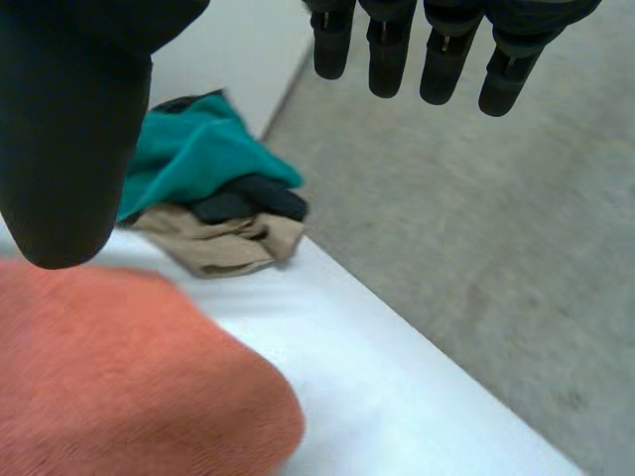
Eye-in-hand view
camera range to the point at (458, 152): 26.5 inches
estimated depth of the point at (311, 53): 35.0 inches
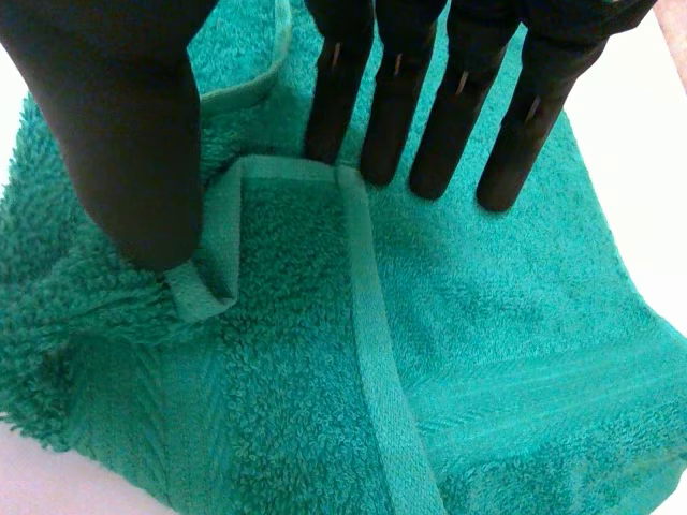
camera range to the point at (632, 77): 17.8 inches
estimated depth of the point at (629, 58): 18.4 inches
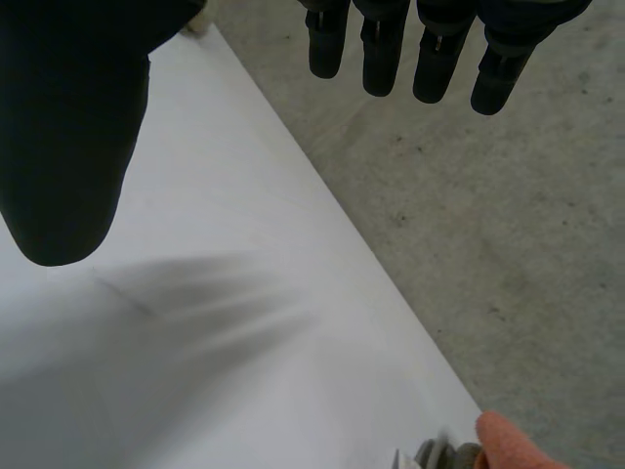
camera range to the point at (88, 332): 7.3 inches
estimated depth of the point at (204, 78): 20.9 inches
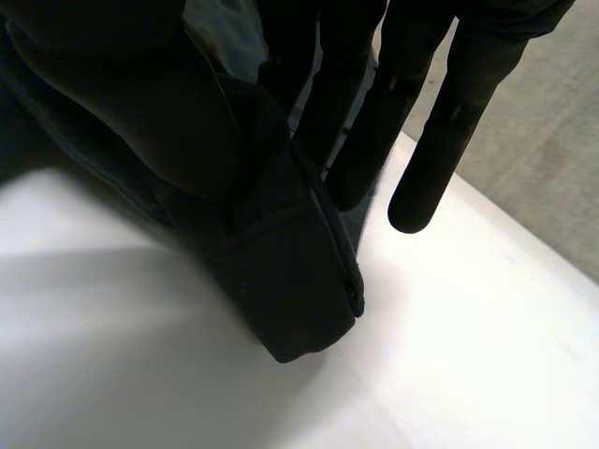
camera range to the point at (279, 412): 4.4 inches
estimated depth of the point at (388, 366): 5.8 inches
